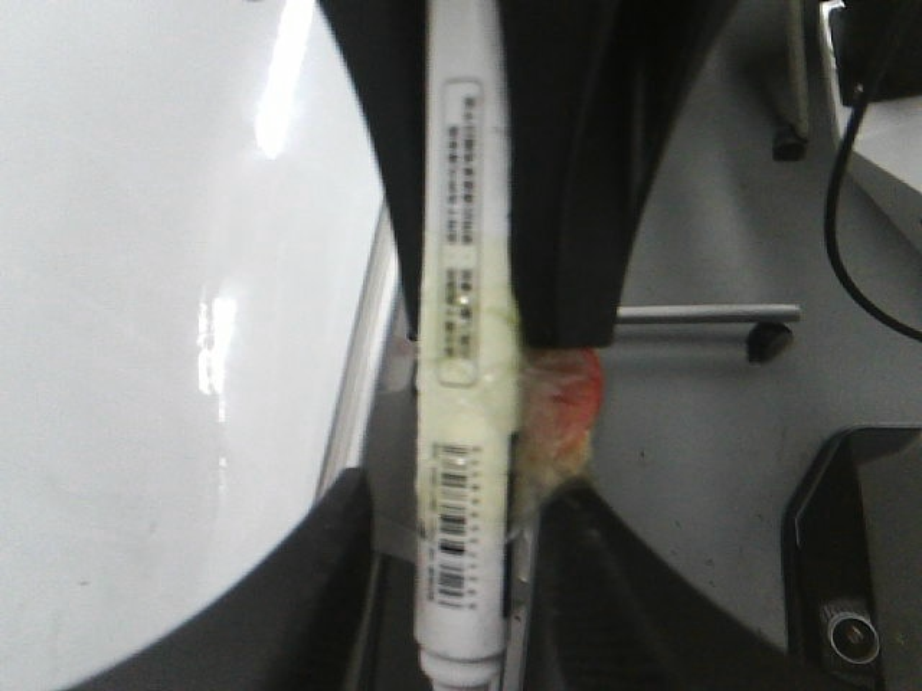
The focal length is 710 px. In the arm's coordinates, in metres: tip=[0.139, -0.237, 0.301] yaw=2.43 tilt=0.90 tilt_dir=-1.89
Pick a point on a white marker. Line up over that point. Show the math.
White marker: pixel (468, 323)
Going straight down, the gripper lands at: (459, 518)
Offset right in the picture ~ 0.011 m
Offset up in the picture ~ 0.023 m
Picture right, in the arm's axes = (cos(yaw), sin(yaw)) = (cos(2.43), sin(2.43)) = (-0.757, 0.653)
Picture up, in the arm's axes = (-sin(yaw), cos(yaw)) = (-0.653, -0.757)
Move = offset right * picture right + offset up * picture up = 0.011 * (-0.757, 0.653) + 0.023 * (-0.653, -0.757) = (-0.023, -0.010) m
Target = tip + move = (0.139, -0.237) + (-0.023, -0.010) = (0.116, -0.247) m
Length of the move = sqrt((-0.023)**2 + (-0.010)**2) = 0.025 m
Lined up before moving (within 0.02 m)? 0.025 >= 0.02, so no
